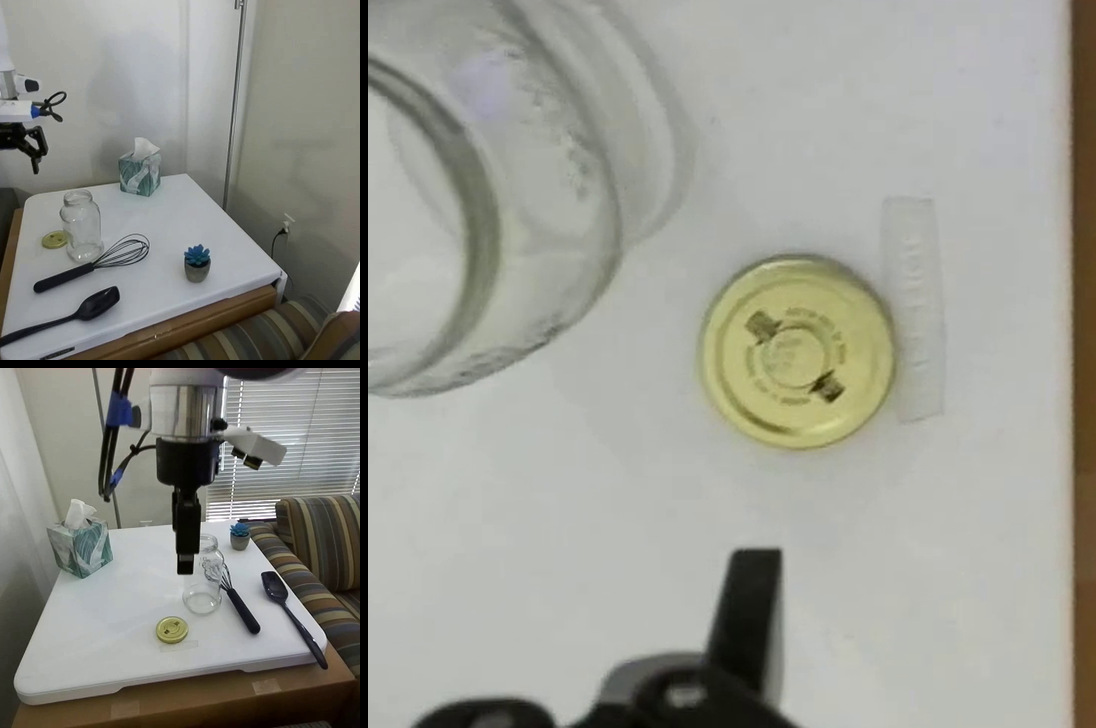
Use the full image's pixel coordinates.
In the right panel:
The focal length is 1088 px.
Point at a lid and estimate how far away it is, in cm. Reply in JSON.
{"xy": [797, 355], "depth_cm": 36.3}
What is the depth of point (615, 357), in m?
0.371
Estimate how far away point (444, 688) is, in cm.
42.0
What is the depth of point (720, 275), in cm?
36.0
